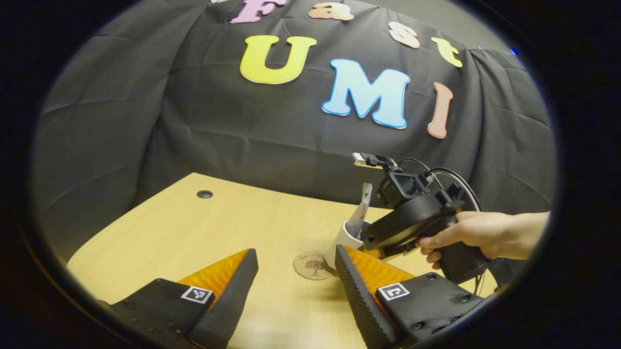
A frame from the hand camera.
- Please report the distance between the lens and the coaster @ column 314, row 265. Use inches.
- Somewhere near 15.1 inches.
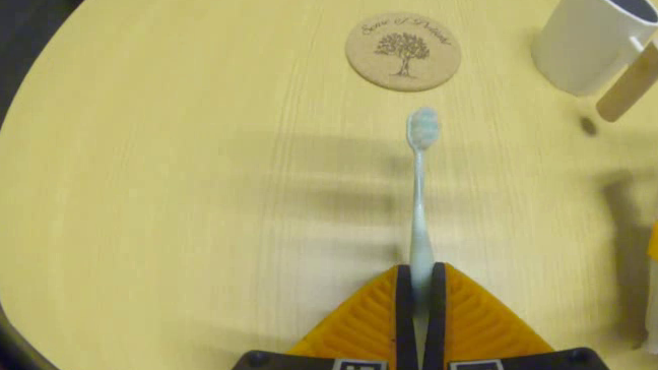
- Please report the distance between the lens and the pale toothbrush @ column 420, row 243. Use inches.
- Somewhere near 5.7 inches.
